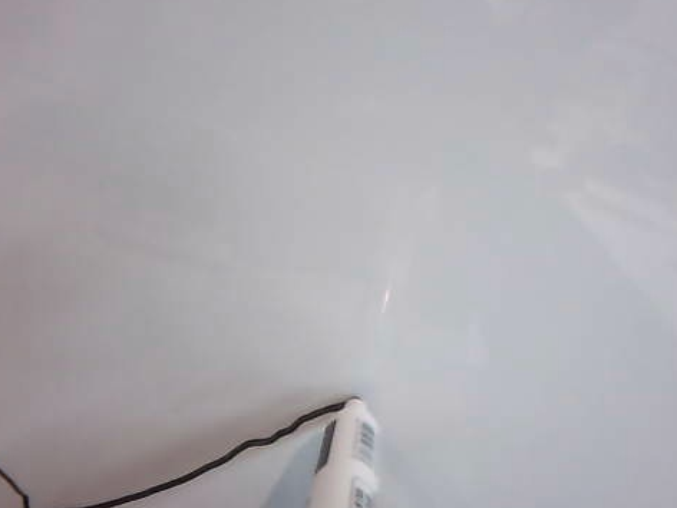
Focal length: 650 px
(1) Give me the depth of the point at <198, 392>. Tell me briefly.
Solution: Close to 20.2 centimetres.
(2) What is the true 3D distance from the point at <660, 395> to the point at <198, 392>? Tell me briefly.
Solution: approx 13.7 centimetres
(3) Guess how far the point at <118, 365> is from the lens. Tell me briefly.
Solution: Looks like 20.3 centimetres.
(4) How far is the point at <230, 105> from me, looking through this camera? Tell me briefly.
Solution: About 17.7 centimetres from the camera.
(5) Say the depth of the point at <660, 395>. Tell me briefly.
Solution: I'd estimate 18.1 centimetres.
